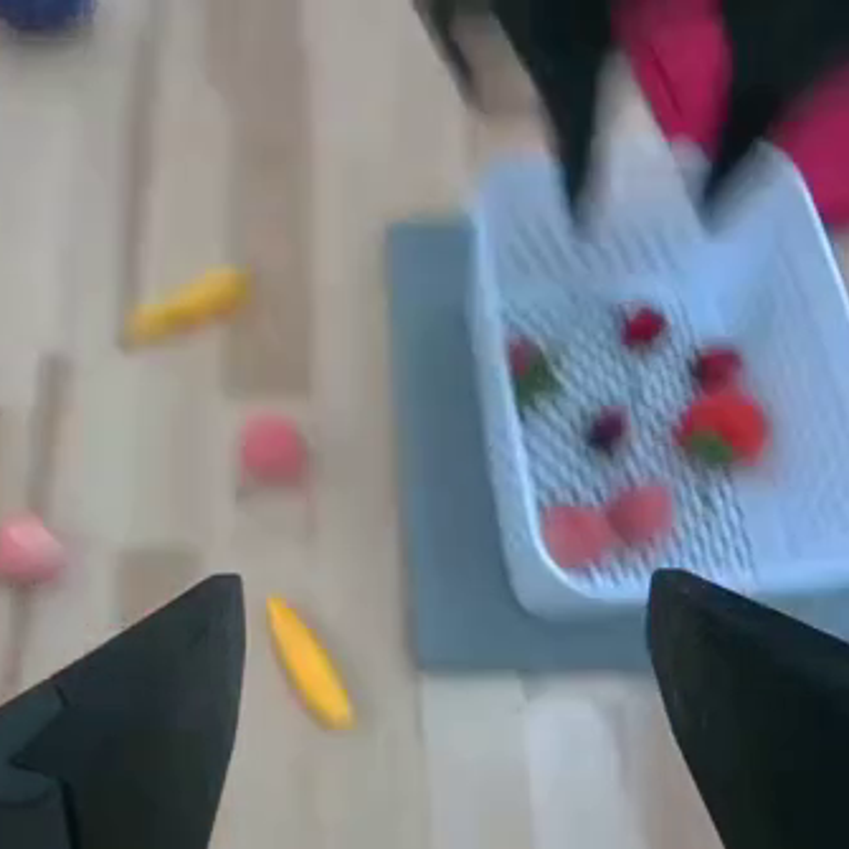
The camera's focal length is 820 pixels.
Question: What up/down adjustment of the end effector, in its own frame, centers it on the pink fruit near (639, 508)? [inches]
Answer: Down: 3.6 inches.

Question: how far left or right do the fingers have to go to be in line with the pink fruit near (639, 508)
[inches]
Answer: Right: 4.3 inches.

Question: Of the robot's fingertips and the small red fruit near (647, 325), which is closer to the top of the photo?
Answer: The small red fruit near (647, 325).

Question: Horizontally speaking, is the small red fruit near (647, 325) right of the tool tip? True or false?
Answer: True.

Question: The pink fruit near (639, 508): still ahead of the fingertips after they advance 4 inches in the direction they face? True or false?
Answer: True.

